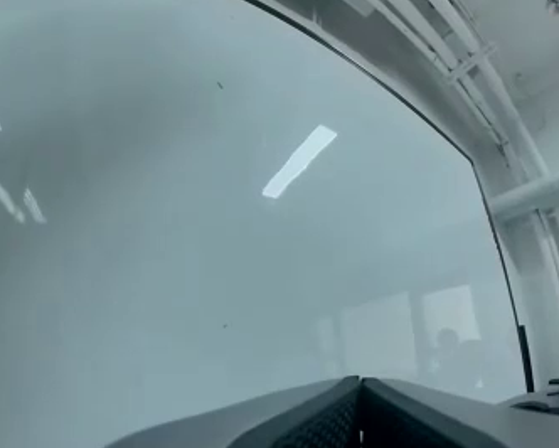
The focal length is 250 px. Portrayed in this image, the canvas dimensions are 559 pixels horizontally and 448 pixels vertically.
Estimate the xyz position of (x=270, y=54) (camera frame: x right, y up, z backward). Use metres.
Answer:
(-0.026, 0.254, -0.364)

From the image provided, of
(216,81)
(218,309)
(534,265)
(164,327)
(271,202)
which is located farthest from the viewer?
(534,265)

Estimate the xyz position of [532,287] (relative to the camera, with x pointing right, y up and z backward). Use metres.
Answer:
(2.079, -0.501, -1.386)

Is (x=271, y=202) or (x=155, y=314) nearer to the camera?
(x=155, y=314)

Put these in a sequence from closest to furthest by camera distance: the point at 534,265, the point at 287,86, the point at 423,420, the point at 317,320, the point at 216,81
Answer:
the point at 423,420, the point at 317,320, the point at 216,81, the point at 287,86, the point at 534,265

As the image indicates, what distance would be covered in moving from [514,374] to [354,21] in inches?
86.12

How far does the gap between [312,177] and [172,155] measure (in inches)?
5.98

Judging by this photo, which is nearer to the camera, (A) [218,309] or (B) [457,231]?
(A) [218,309]

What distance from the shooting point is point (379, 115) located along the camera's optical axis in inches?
18.10

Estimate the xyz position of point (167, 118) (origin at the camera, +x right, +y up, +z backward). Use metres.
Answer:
(-0.112, 0.101, -0.248)

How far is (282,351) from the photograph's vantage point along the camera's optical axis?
0.677 ft

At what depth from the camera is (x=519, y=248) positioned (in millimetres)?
1576

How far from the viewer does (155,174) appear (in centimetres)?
22.3

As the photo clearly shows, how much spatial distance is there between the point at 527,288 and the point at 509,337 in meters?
1.83

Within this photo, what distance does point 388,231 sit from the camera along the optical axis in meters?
0.33

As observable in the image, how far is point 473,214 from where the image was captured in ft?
1.78

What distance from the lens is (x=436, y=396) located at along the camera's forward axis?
0.215ft

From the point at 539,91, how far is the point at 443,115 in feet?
3.78

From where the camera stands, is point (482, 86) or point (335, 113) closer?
point (335, 113)

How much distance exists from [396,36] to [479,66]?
674 mm

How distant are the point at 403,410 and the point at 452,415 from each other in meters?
0.02

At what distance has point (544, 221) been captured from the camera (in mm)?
1330

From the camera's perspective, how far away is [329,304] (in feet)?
0.81
